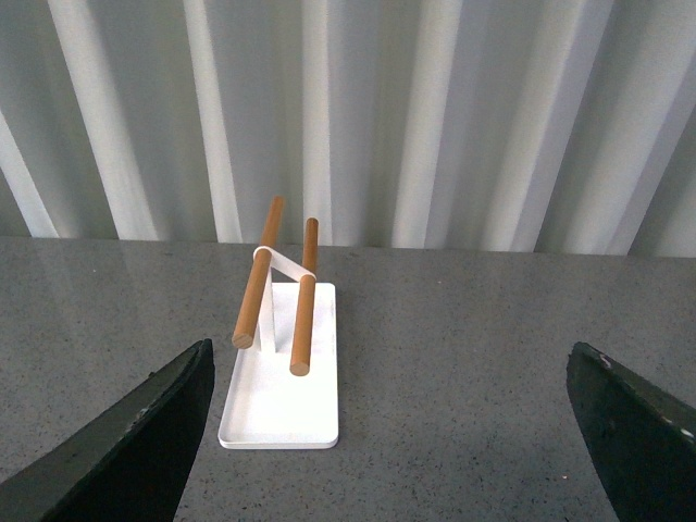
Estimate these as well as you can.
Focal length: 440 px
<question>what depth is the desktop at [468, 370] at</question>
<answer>0.477m</answer>
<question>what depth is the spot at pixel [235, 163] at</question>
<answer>0.615m</answer>
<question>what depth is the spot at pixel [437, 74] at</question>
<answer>0.552m</answer>
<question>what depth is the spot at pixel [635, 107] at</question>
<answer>0.591m</answer>
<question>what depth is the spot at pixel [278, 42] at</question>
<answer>0.559m</answer>
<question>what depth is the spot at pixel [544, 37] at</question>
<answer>0.548m</answer>
